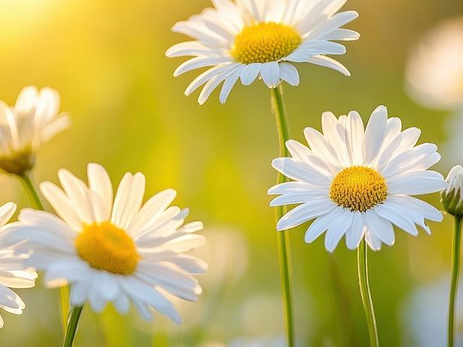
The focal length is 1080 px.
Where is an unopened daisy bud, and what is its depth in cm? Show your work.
Location: (460, 192)
Endpoints: (459, 215), (460, 166)
Size in the image = √((460 - 459)² + (215 - 166)²) = 49 px
Actual size ≈ 1.2 cm
Distance = focal length · actual size / size in the image = 1080 · 1.2 / 49 = 26.4 cm
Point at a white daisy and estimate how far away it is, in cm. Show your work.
Location: (114, 243)
Endpoints: (21, 210), (203, 272)
Size in the image = √((203 - 21)² + (272 - 210)²) = 192 px
Actual size ≈ 4.3 cm
Distance = focal length · actual size / size in the image = 1080 · 4.3 / 192 = 24.2 cm
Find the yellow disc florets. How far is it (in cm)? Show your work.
Location: (265, 43)
Endpoints: (232, 49), (301, 36)
Size in the image = √((301 - 232)² + (49 - 36)²) = 70 px
Actual size ≈ 1.8 cm
Distance = focal length · actual size / size in the image = 1080 · 1.8 / 70 = 27.8 cm
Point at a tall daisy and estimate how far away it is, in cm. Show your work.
Location: (263, 33)
Endpoints: (168, 56), (356, 12)
Size in the image = √((356 - 168)² + (56 - 12)²) = 193 px
Actual size ≈ 5.1 cm
Distance = focal length · actual size / size in the image = 1080 · 5.1 / 193 = 28.5 cm
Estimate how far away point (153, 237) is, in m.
0.247
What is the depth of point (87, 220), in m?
0.247
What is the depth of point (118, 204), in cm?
25.0
